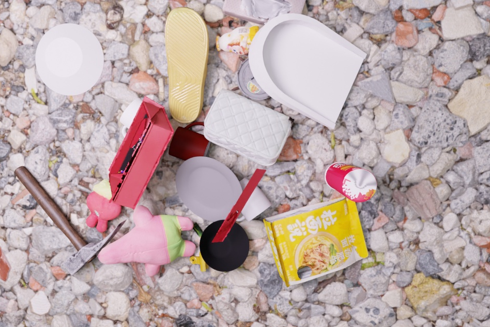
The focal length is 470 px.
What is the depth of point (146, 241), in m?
1.09
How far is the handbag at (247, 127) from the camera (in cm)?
110.9
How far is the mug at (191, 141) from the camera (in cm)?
113.9
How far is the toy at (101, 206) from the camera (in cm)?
118.4
